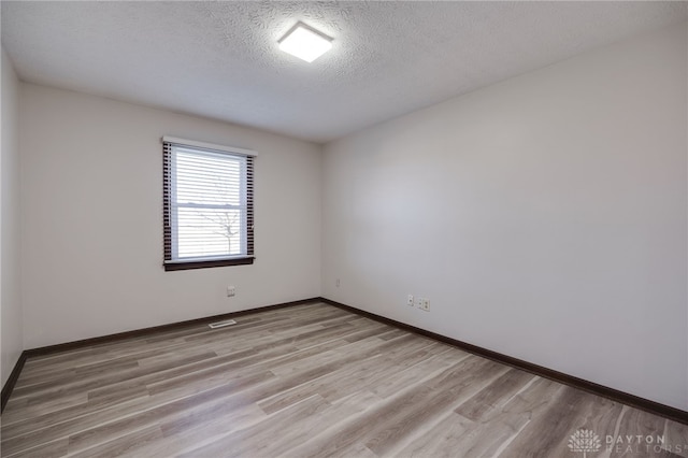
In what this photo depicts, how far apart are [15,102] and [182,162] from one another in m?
1.36

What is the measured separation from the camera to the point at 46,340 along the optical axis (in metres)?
2.80

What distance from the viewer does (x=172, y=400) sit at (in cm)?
208

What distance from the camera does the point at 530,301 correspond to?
2.55 metres

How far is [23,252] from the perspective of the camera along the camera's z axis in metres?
2.71

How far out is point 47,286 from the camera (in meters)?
2.80

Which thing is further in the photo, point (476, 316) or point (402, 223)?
point (402, 223)

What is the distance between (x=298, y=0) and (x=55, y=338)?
11.8 ft

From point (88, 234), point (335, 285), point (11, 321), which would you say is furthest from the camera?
point (335, 285)

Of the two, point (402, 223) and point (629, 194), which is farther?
point (402, 223)

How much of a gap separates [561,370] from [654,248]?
111 cm

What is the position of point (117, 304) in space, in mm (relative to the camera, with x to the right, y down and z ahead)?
(-2371, 794, 3145)

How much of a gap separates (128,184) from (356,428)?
322 cm

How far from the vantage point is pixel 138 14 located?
1856 millimetres

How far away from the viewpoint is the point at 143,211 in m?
3.29

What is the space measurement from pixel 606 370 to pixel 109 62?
445cm

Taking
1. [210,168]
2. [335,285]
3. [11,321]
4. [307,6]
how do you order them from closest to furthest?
[307,6] → [11,321] → [210,168] → [335,285]

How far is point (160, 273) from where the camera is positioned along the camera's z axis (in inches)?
134

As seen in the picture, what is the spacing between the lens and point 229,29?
78.5 inches

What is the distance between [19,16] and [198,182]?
1.96m

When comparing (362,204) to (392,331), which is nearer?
(392,331)

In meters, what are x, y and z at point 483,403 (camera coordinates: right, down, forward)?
(0.96, 1.20, 2.07)

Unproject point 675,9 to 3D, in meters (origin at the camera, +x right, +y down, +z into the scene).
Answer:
(1.99, -1.32, 1.80)
